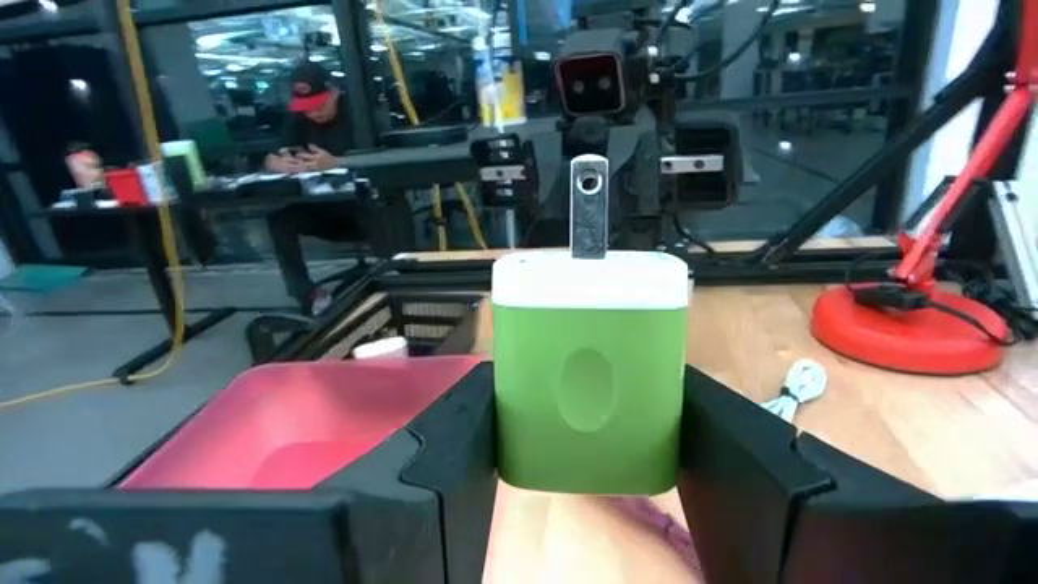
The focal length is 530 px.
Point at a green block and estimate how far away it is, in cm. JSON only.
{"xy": [587, 373], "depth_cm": 8.6}
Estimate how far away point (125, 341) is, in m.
2.647
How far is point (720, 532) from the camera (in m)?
0.078
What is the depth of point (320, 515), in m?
0.035
